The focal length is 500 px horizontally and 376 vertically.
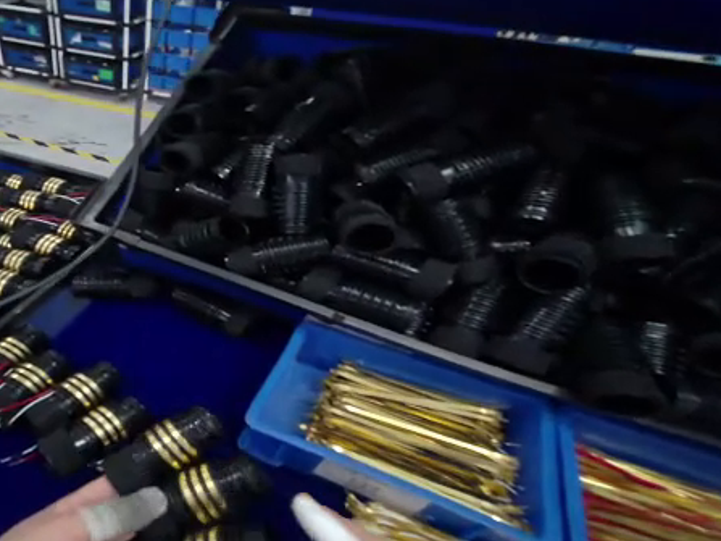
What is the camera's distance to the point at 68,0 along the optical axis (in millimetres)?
2389

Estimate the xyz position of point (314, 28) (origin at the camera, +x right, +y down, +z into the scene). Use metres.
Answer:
(-0.044, -0.352, 0.566)

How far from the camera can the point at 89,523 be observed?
27.1 centimetres

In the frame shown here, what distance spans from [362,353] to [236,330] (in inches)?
4.61

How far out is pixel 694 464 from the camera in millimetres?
515

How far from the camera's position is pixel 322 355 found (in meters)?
0.51

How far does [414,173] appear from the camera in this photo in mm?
444

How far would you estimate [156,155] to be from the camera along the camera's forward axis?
1.521ft

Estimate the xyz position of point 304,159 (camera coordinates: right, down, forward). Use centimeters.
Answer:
(-4.5, -12.8, 45.7)

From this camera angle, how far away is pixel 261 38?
55.6cm

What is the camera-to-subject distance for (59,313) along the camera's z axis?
0.47 metres

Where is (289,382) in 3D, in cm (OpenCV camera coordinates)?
(-5.8, 12.6, 45.1)

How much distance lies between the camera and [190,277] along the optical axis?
46.5cm
